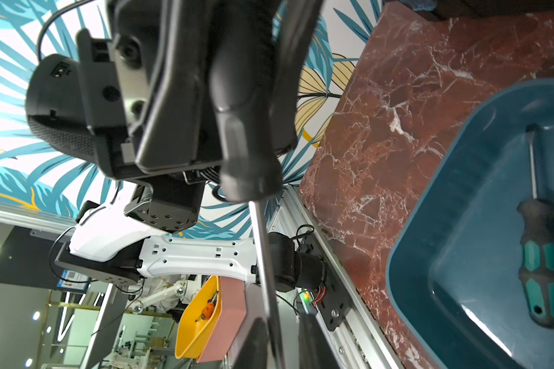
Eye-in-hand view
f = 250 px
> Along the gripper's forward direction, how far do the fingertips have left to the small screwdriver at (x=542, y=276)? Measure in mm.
91 millimetres
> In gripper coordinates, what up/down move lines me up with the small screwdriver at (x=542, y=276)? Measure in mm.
down by 67 millimetres
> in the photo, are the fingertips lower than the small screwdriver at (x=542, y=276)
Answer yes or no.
yes
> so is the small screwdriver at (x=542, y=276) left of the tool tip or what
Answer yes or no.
no
